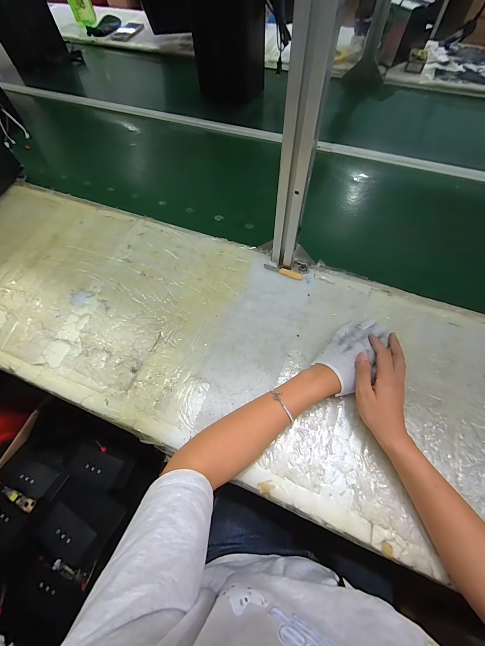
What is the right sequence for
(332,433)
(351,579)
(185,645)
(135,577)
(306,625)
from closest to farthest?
(185,645) < (135,577) < (306,625) < (332,433) < (351,579)

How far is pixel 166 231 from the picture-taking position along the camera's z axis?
62.3cm

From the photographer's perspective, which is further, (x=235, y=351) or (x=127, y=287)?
(x=127, y=287)

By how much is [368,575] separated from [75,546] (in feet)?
2.05

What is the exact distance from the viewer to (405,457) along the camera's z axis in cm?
35.5

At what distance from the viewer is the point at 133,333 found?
0.51 meters

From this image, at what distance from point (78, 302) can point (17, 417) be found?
0.62 metres

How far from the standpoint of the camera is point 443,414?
1.397 feet

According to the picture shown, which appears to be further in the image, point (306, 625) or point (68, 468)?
point (68, 468)

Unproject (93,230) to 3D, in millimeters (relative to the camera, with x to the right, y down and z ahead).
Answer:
(-350, -219, 640)

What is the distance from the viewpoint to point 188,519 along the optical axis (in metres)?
0.27

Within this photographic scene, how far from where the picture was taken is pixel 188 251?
59.3 cm

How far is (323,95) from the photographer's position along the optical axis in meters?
0.30

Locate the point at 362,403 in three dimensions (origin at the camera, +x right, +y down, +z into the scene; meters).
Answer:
(0.171, 0.115, 0.387)

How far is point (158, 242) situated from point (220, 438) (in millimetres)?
442

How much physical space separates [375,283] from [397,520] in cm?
39.3

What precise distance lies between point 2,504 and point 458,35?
1.99 meters

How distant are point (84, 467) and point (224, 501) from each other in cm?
41.4

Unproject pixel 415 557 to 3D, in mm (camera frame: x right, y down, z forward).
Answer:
(222, 300, 348)

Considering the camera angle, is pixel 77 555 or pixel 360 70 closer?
pixel 77 555

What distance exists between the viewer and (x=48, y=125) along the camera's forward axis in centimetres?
130.0

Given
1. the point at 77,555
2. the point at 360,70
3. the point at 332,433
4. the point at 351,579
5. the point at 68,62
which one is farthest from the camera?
the point at 68,62

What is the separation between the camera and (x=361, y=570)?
0.48 m
